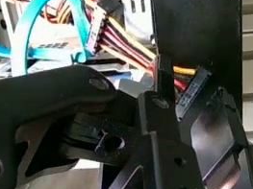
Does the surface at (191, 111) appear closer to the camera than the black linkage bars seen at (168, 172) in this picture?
No.
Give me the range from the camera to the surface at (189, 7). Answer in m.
0.152m.
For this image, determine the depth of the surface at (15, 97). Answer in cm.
9.4cm.
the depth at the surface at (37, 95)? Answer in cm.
9.8cm.
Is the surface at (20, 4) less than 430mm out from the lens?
Yes.
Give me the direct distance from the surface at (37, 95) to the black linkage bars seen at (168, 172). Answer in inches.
1.5in.
